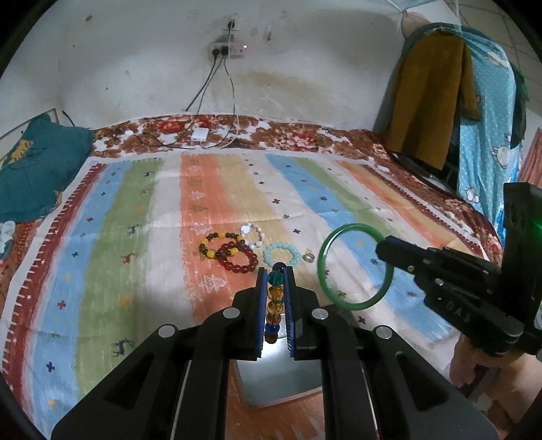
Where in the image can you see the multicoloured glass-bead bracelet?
(273, 301)

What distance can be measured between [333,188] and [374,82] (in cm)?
106.3

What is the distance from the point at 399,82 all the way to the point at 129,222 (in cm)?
156.0

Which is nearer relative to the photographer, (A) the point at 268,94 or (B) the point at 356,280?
(B) the point at 356,280

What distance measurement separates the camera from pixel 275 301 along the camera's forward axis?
0.380 ft

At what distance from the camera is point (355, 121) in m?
1.23

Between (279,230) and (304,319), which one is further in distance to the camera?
(279,230)

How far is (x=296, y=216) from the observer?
19.11 inches

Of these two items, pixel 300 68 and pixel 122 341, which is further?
pixel 300 68

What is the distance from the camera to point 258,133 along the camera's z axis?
3.031ft

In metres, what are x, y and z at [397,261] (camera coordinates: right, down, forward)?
(0.100, 0.031, 0.146)

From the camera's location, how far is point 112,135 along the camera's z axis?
2.189 ft

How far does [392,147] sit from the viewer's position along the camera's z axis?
1122 millimetres

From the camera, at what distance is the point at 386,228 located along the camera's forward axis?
52.3cm

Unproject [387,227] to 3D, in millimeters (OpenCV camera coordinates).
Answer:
(317, 11, 528)

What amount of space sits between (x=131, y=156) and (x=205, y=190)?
40.5 cm

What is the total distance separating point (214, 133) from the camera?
0.87 metres

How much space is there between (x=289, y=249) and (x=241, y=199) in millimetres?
191
